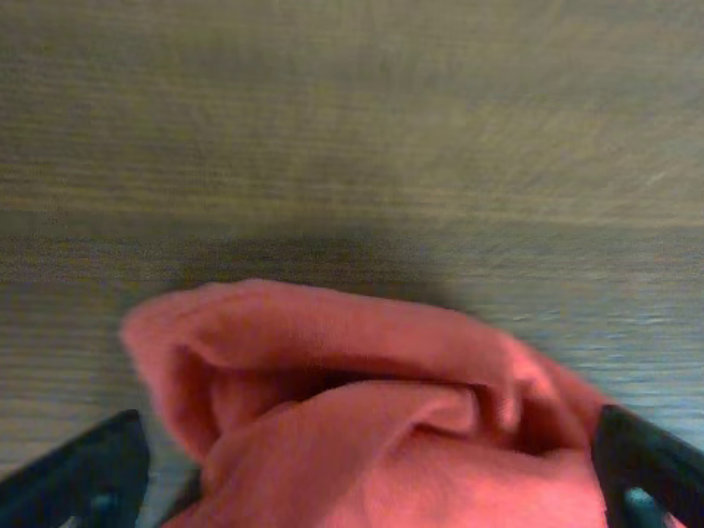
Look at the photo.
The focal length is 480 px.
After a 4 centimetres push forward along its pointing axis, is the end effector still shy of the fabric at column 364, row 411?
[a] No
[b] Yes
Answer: a
